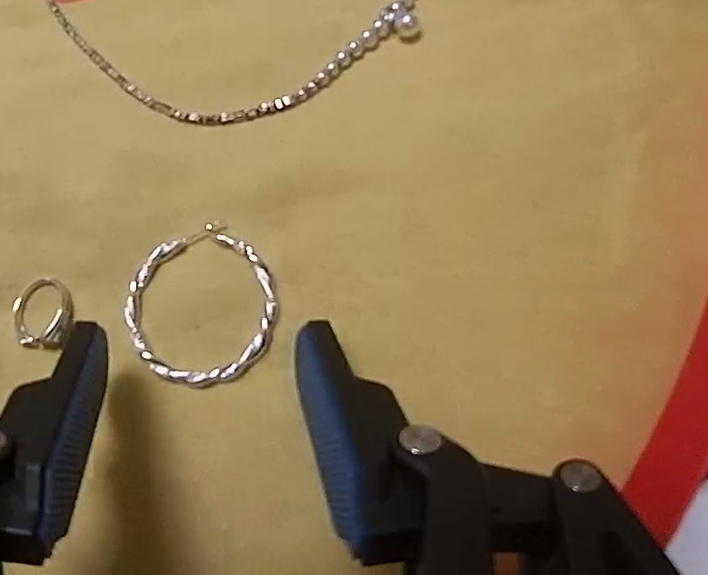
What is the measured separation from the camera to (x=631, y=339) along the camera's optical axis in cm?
12.8

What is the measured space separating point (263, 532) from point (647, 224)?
0.396 feet

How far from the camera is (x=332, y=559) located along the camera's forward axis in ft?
0.376

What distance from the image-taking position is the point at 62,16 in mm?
167

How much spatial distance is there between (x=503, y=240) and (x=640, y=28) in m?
0.094

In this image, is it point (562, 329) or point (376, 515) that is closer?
point (376, 515)

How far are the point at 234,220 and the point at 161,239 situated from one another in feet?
0.066

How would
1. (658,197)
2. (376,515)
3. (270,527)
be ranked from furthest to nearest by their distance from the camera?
1. (658,197)
2. (270,527)
3. (376,515)

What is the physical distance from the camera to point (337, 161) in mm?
145

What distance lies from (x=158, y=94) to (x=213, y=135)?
2.5cm

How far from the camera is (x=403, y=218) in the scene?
14.0cm

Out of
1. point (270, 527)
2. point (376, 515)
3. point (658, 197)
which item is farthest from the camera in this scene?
point (658, 197)

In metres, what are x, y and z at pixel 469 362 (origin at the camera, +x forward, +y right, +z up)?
(0.128, 0.027, -0.018)

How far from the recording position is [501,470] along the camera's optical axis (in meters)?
0.085

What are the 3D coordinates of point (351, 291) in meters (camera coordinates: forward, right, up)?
(0.134, -0.001, -0.001)

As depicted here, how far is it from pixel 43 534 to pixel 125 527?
5.8cm

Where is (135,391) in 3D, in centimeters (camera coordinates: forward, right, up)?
(12.7, -5.1, -2.6)

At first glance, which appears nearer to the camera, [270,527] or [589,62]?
[270,527]

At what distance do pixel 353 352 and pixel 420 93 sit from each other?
2.95 inches

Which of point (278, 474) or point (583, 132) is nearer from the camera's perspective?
point (278, 474)

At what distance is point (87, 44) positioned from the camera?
0.162m

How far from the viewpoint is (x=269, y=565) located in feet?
0.374

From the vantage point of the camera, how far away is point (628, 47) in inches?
6.03
